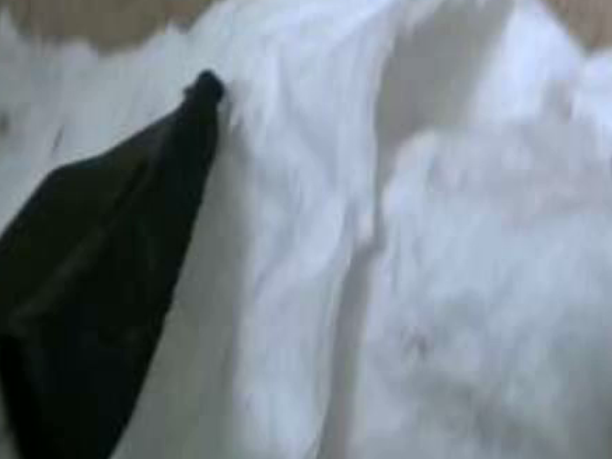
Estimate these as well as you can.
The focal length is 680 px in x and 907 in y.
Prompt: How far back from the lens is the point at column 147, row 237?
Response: 10.6 centimeters

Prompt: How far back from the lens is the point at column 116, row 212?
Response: 9.9 centimeters

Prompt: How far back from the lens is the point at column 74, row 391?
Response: 9.1 centimeters

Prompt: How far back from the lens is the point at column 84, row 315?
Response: 9.2 centimeters

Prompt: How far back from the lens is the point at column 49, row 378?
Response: 8.6 centimeters

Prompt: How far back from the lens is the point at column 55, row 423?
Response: 8.7 centimeters

